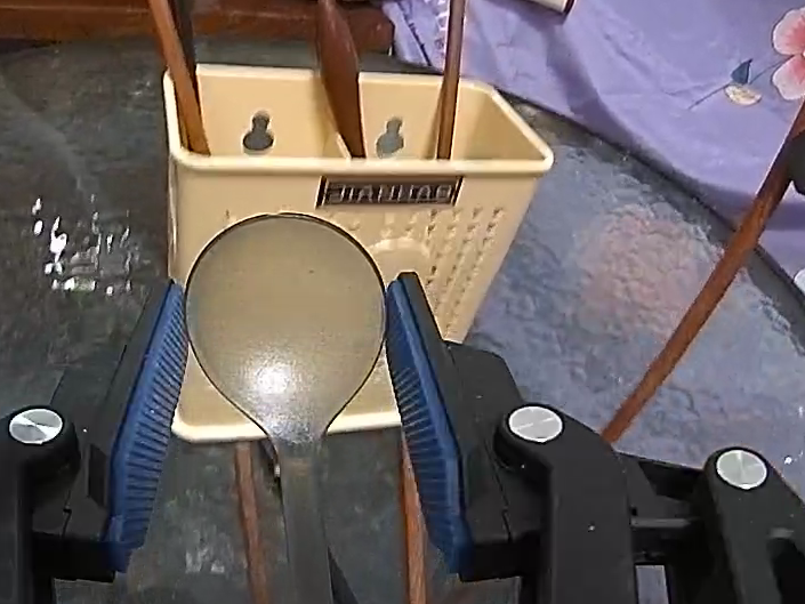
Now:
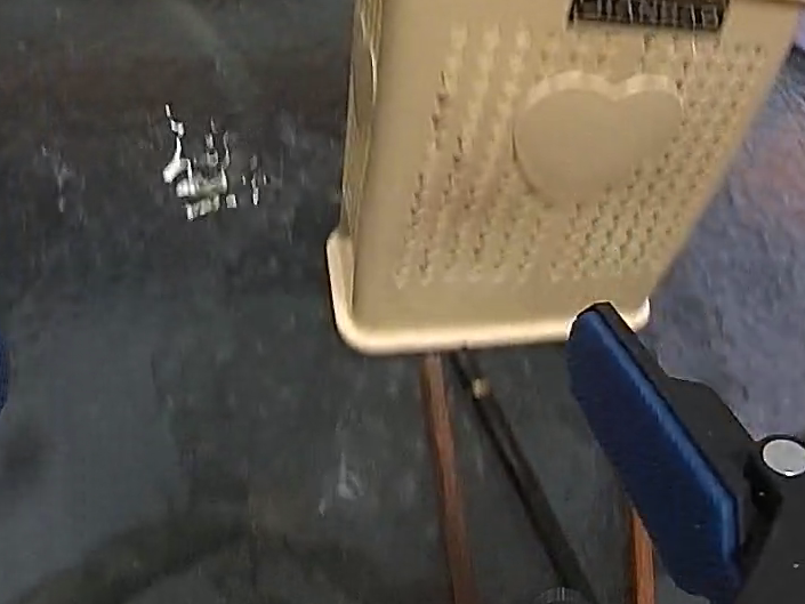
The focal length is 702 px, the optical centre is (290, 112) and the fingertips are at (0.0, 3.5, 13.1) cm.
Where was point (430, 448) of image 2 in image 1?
[241, 517]
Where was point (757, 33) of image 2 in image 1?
[494, 200]
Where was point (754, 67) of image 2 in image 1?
[494, 224]
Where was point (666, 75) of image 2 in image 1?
[410, 236]
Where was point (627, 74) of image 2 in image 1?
[375, 238]
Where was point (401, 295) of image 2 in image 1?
[212, 399]
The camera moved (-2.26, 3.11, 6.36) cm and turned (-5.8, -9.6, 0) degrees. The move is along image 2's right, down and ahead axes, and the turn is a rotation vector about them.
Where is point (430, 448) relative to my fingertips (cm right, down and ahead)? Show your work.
Match in image 1: (241, 517)
Lens distortion: too large to triangulate
Depth ≈ 21.4 cm
Right of the camera ≈ 4.7 cm
Down from the camera ≈ 11.3 cm
Offset = (right, down, depth) − fingertips = (4.7, 11.3, 21.4) − (0.0, 3.5, 13.1) = (4.7, 7.8, 8.3) cm
Between the fingers? no
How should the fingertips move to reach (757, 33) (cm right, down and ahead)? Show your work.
Match in image 1: (494, 200)
Lens distortion: too large to triangulate
Depth ≈ 17.5 cm
Right of the camera ≈ 14.0 cm
Down from the camera ≈ -2.4 cm
Offset = (right, down, depth) − fingertips = (14.0, -2.4, 17.5) − (0.0, 3.5, 13.1) = (14.0, -5.9, 4.4) cm
Between the fingers? no
